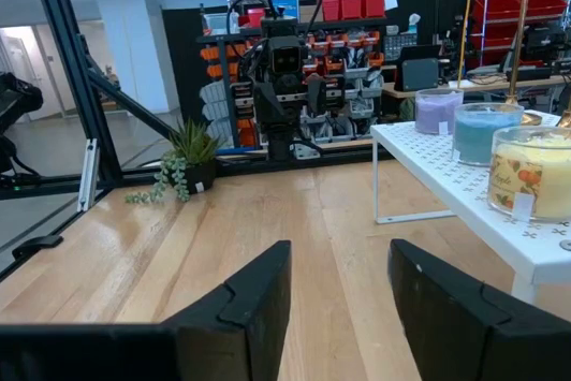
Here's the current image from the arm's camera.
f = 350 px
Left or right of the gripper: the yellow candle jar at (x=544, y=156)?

right

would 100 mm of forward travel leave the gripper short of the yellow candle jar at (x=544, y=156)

no

